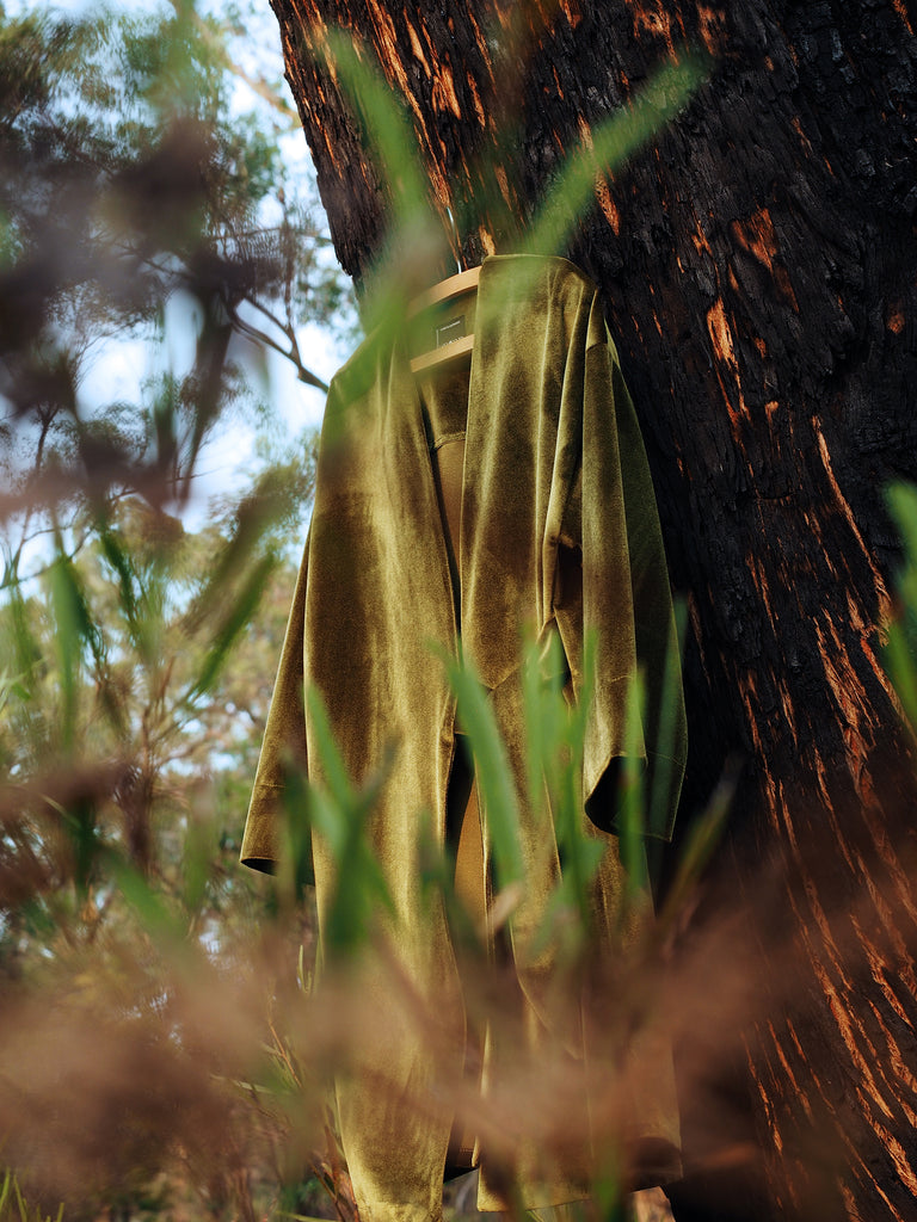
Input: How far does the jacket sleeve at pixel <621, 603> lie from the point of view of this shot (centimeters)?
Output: 130.6
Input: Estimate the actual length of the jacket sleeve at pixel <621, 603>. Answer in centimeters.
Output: 55.0
